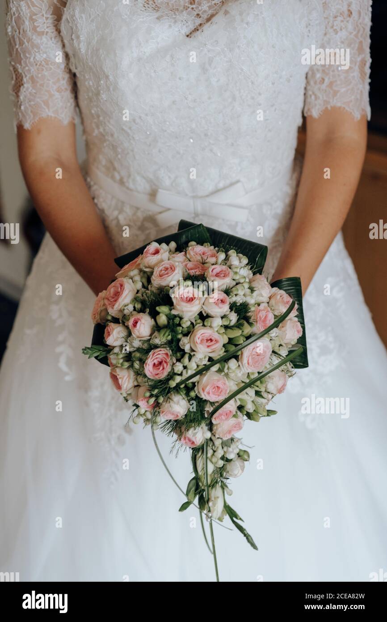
Work out how far the green leaf at pixel (297, 296) is from the camera's viewpoint. Answer in a sentence.
=> The camera is 1087 mm from the green leaf at pixel (297, 296).
Find the distance between the green leaf at pixel (297, 296) and the bridal bouquet at pixel (199, 351). Answer in a sentence.
=> My estimate is 213 mm.
From the camera, how far is the spot at (351, 171)? Tell me briefly.
=> 1246 mm, roughly.
Of the bridal bouquet and the satin ribbon belt, which one is farther from the camera? Answer in a sentence.
=> The satin ribbon belt is farther.
